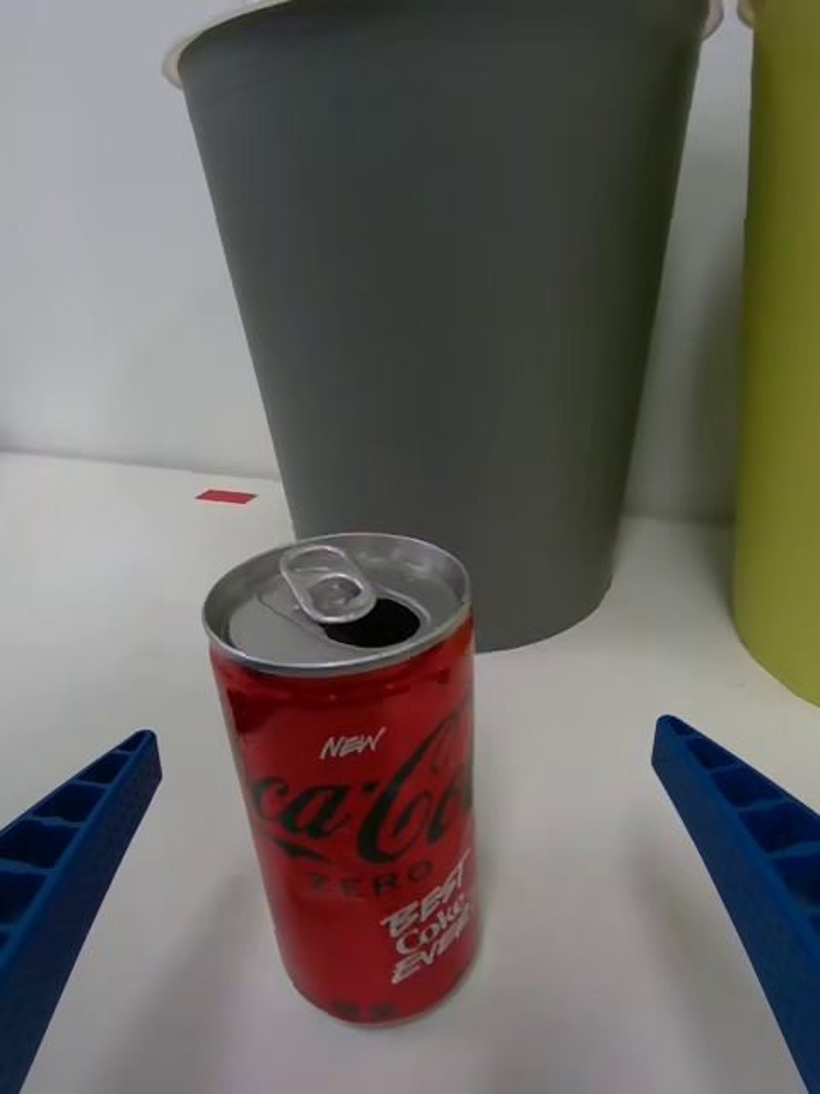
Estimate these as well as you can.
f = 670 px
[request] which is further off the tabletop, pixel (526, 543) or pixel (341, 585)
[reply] pixel (341, 585)
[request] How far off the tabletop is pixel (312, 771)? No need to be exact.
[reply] 3 in
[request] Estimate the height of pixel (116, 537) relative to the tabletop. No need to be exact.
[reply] 0 in
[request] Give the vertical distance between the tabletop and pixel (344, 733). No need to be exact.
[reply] 4 in
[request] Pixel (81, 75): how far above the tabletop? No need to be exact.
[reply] 11 in
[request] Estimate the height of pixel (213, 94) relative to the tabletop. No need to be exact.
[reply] 8 in
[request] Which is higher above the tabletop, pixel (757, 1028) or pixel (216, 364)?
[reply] pixel (216, 364)
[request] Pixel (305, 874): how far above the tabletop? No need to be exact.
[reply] 2 in
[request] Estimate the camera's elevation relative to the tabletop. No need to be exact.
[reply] 7 in
